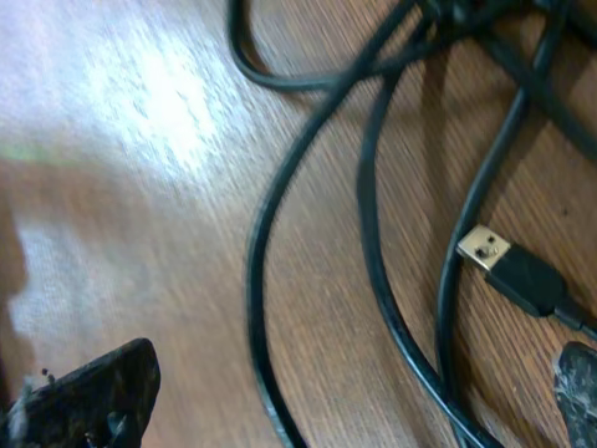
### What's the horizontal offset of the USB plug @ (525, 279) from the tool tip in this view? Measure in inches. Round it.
right: 2 inches

